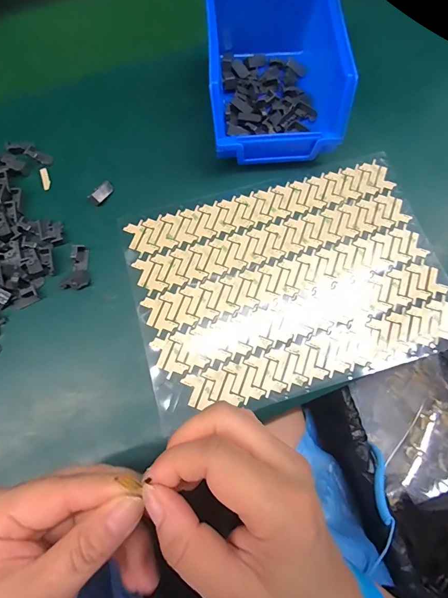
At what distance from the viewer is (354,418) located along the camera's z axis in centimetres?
39.2

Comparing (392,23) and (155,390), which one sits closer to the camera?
(155,390)

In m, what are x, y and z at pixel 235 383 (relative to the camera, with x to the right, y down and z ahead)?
(0.009, 0.063, 0.260)

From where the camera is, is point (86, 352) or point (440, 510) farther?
point (440, 510)

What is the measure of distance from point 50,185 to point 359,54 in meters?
0.44

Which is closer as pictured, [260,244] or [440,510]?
[260,244]

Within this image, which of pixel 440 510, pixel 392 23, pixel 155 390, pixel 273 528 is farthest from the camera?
pixel 440 510

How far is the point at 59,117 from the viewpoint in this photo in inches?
12.35

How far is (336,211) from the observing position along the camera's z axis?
29.1 cm

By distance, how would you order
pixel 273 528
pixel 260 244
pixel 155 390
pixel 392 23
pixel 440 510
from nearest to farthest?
pixel 273 528 → pixel 155 390 → pixel 260 244 → pixel 392 23 → pixel 440 510

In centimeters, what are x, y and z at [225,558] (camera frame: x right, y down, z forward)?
(0.1, 10.4, 14.2)

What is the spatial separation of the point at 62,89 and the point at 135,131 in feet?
0.28

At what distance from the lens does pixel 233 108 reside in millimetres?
300

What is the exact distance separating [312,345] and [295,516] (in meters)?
0.15

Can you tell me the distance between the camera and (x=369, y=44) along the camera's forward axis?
17.40 inches

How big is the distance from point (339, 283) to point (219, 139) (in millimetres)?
152

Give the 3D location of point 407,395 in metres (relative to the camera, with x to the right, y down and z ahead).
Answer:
(0.342, 0.179, 0.635)

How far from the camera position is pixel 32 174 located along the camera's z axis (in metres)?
0.30

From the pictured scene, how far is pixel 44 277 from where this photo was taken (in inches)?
11.10

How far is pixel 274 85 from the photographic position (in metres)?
0.31

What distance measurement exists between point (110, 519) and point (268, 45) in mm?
392

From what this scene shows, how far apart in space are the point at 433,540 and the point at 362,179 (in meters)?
0.47

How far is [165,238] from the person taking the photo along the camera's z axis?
11.39 inches
